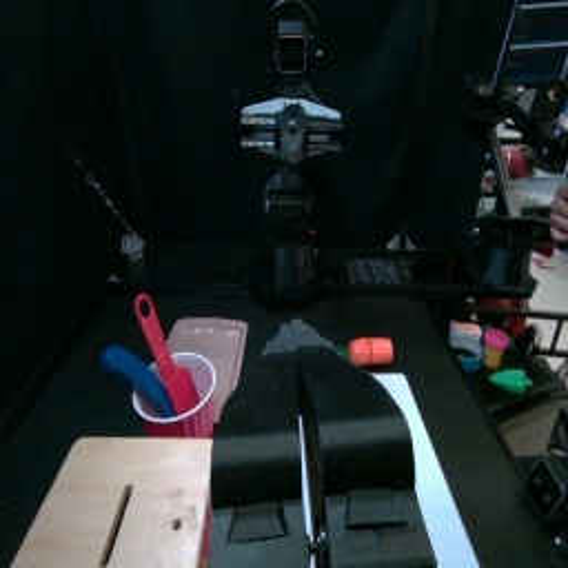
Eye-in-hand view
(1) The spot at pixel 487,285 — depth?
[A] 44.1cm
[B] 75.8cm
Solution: B
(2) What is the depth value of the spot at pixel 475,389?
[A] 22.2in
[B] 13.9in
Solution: A
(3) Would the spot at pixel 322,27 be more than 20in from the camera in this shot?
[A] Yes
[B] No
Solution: A
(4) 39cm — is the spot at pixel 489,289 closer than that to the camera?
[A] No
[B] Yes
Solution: A
